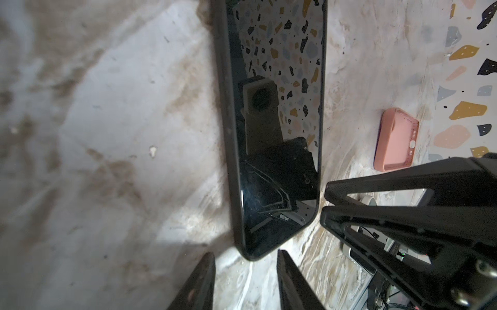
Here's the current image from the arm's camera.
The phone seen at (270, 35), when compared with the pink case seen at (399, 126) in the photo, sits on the left.
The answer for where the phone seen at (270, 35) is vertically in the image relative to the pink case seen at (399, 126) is up.
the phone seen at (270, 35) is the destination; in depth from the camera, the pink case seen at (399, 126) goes closer
